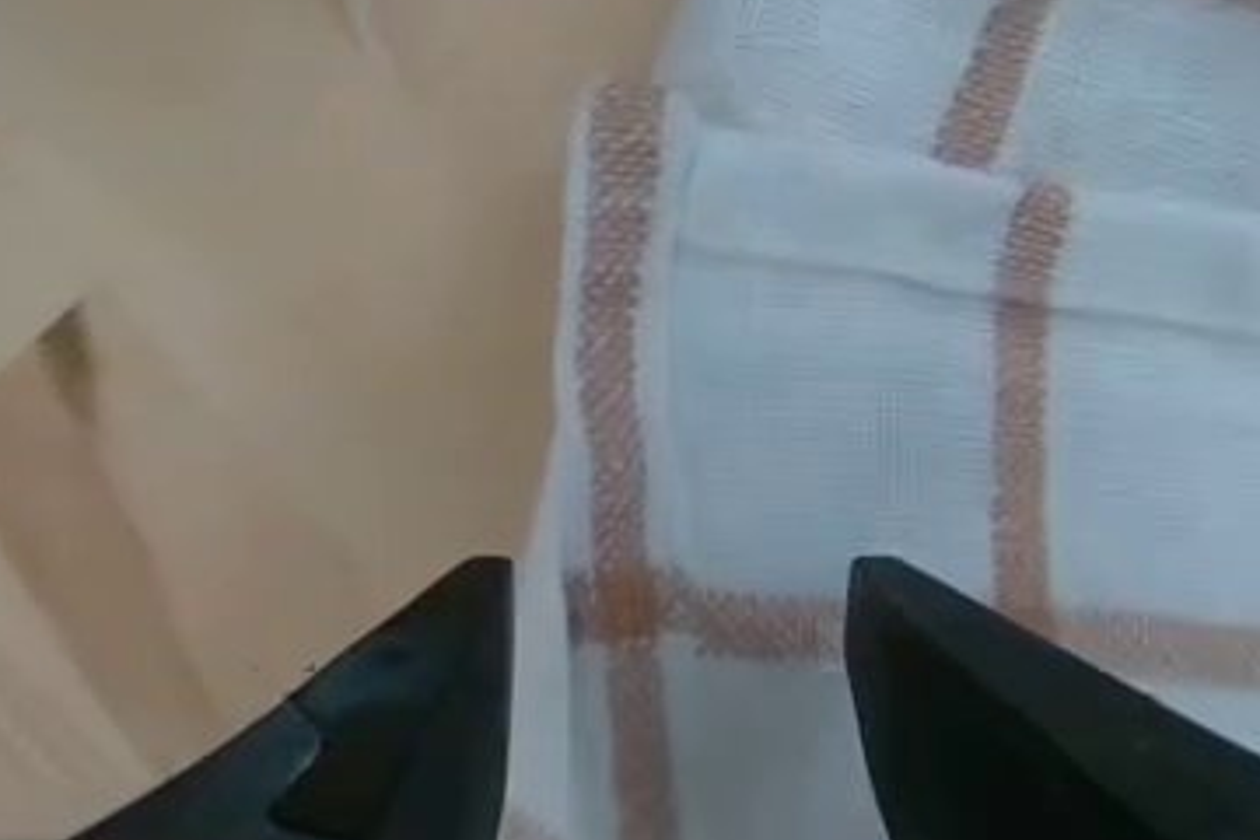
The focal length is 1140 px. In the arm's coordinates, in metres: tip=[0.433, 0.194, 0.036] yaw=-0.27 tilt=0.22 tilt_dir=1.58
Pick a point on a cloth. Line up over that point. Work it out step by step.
Cloth: at (1142, 246)
Spot straight below the gripper: (692, 546)
Gap right in the picture ≈ 0.050 m
Gap up in the picture ≈ 0.034 m
Picture right, in the arm's axes = (cos(yaw), sin(yaw)) = (cos(-0.27), sin(-0.27)) = (0.964, -0.267)
Picture up, in the arm's axes = (-sin(yaw), cos(yaw)) = (0.267, 0.964)
Move = gap right * picture right + gap up * picture up = 0.050 * (0.964, -0.267) + 0.034 * (0.267, 0.964) = (0.057, 0.019) m
Target = tip + move = (0.433, 0.194) + (0.057, 0.019) = (0.490, 0.213) m
Length of the move = sqrt(0.057^2 + 0.019^2) = 0.060 m
Lined up before the move (within 0.02 m)? 0.060 >= 0.02, so no
